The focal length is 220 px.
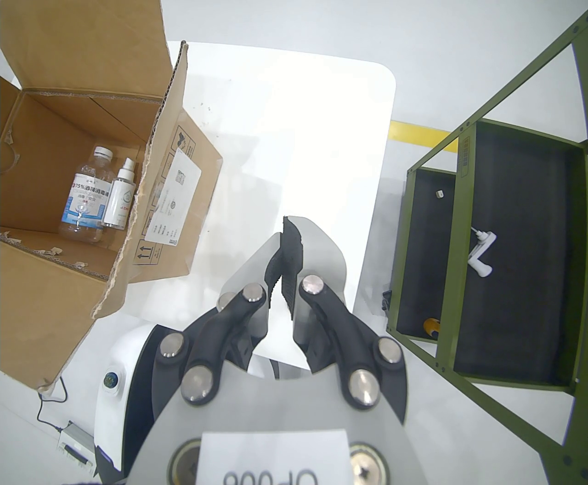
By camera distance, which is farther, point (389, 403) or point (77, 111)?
point (77, 111)

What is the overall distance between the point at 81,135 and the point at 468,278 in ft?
3.10

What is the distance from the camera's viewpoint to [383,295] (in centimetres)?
92.3

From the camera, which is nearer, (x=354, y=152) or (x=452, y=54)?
(x=354, y=152)

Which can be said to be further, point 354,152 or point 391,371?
point 354,152

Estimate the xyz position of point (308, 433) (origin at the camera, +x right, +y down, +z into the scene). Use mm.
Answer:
(6, 46, 50)

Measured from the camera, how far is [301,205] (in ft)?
1.33

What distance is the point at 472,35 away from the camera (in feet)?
3.37

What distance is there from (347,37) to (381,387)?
4.995 ft

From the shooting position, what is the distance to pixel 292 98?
1.393 ft

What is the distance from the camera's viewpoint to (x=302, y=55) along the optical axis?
0.43m

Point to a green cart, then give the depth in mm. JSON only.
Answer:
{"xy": [458, 216], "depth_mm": 543}

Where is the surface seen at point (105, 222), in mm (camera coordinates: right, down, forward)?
(-329, -26, 396)

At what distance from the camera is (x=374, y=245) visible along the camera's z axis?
99.2cm

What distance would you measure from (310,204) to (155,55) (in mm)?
293

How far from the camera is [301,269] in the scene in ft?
0.31

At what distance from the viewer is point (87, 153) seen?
447mm

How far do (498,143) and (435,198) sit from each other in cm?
33.4
